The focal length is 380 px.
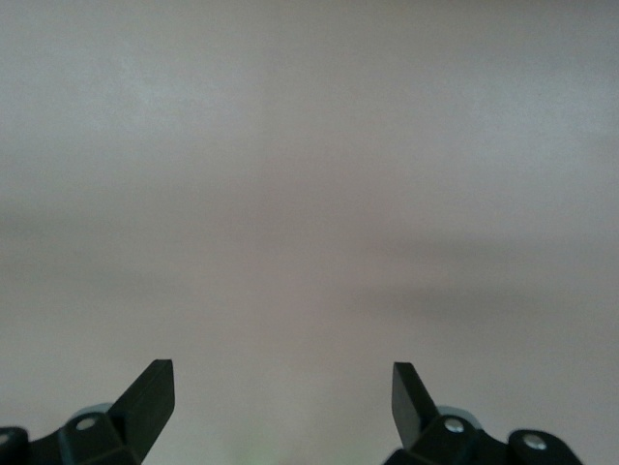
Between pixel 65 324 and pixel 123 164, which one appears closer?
pixel 123 164

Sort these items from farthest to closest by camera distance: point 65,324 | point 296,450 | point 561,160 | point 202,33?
point 296,450 > point 65,324 > point 561,160 > point 202,33

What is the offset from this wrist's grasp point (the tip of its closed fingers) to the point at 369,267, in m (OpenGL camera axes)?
(0.099, 0.008, -0.409)

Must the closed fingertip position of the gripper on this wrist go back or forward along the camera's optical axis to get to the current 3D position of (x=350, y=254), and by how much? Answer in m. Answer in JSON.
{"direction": "forward", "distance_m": 0.404}

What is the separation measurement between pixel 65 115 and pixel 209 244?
0.886 ft

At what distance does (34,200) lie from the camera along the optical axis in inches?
21.68

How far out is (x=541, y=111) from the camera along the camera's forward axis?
522mm

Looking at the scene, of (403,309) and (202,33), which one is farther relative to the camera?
(403,309)

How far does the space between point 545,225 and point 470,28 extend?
0.991ft

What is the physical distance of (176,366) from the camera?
61.1cm

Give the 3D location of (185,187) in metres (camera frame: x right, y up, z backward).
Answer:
(-0.185, 0.068, -0.547)

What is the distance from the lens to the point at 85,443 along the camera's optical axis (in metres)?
0.098

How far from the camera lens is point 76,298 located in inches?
23.03

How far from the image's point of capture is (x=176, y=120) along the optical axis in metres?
0.526

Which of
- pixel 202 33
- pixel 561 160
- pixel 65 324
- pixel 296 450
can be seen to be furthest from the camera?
pixel 296 450

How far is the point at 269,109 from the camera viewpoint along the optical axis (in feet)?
1.715

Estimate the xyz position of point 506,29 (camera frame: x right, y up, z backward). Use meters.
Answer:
(0.262, 0.275, -0.499)

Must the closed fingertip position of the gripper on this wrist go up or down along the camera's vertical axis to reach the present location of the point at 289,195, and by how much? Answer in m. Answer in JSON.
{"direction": "up", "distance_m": 0.116}

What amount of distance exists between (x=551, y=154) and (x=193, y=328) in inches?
23.61

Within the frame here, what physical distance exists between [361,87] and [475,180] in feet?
0.697

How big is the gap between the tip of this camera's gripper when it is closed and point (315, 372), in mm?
479

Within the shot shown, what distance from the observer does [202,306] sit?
588 millimetres

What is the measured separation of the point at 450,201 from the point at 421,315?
18.2 centimetres

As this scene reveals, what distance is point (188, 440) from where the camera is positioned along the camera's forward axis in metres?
0.641

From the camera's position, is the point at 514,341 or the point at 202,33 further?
the point at 514,341

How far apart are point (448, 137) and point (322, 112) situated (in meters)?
0.182

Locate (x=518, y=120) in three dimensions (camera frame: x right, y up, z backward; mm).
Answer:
(292, 160, -525)
